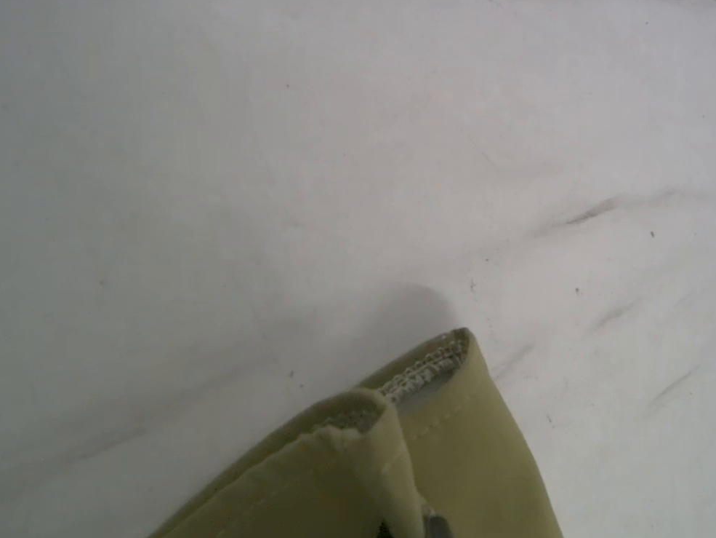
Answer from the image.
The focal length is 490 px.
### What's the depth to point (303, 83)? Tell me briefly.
0.125 meters or so.

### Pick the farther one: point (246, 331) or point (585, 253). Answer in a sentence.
Point (585, 253) is deeper.

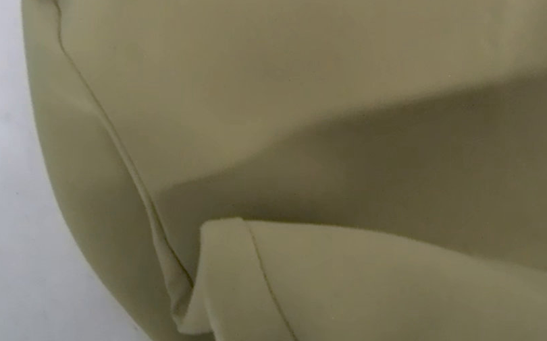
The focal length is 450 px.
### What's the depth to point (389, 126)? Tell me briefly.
0.166 meters or so.

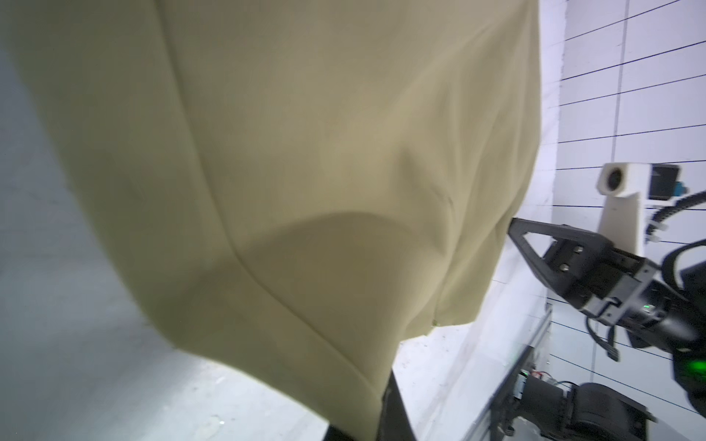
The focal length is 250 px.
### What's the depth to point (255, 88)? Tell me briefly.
0.088 meters or so.

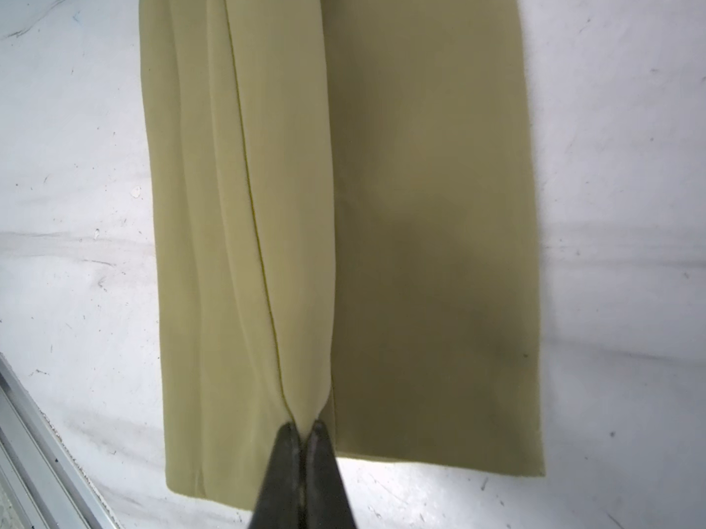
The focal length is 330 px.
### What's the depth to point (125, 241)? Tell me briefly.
0.222 meters or so.

